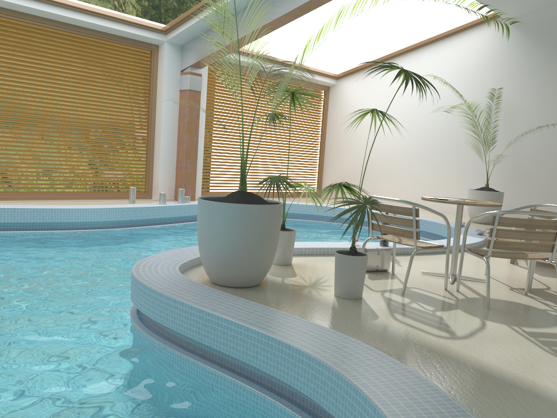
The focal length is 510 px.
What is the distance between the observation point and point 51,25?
8401mm

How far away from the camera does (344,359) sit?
2357 millimetres

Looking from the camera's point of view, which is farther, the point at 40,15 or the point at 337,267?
the point at 40,15

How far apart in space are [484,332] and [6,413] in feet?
8.72

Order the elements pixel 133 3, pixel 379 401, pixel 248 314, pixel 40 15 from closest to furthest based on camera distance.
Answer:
pixel 379 401 → pixel 248 314 → pixel 40 15 → pixel 133 3

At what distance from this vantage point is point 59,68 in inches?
348

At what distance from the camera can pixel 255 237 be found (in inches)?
144

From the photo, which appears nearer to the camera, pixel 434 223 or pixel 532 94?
pixel 434 223

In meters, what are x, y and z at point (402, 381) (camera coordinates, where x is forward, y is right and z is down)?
(2.16, 0.53, 0.73)

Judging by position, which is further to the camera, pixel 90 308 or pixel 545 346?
pixel 90 308

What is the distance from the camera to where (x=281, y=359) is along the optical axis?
8.37ft

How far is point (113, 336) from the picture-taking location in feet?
11.0

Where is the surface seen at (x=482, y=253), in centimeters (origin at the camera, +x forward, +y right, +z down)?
(389, 156, 34)

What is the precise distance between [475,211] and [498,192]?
1.81ft

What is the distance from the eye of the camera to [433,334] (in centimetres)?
306

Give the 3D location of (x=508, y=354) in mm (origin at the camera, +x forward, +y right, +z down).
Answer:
(2805, 1271, 802)

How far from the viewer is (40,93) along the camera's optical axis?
8618 millimetres

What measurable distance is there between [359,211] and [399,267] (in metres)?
1.85

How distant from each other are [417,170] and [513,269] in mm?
6857

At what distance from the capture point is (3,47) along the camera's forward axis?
812 centimetres

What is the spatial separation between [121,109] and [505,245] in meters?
7.91

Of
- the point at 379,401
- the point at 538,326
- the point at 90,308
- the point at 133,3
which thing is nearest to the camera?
the point at 379,401

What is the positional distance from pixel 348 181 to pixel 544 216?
863 centimetres
